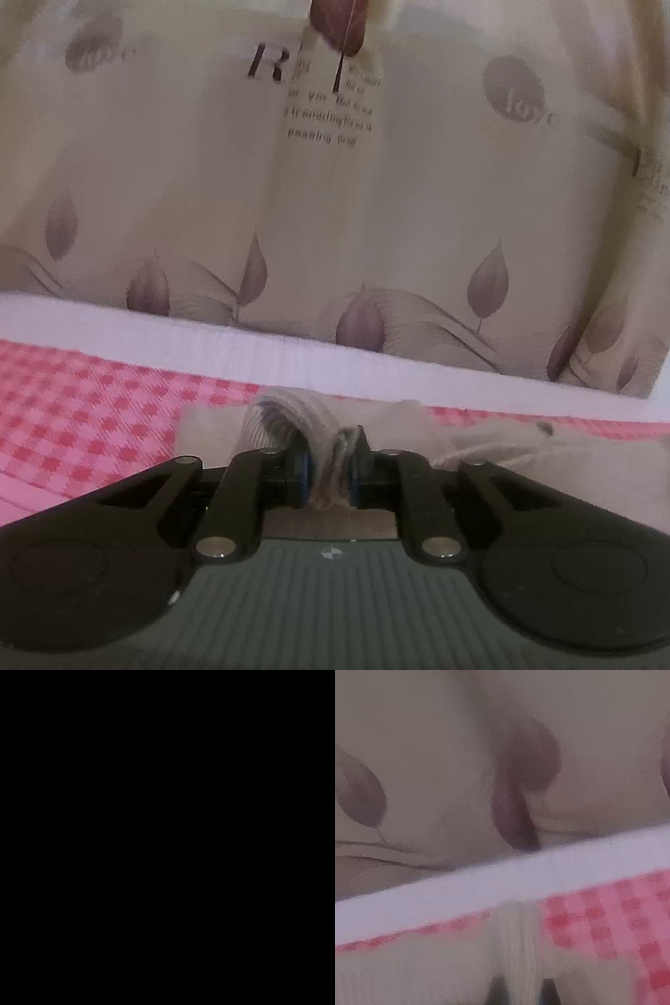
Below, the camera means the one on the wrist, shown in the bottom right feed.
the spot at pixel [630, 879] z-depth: 30 centimetres
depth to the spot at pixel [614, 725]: 33 centimetres
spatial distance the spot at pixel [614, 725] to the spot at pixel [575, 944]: 18 centimetres
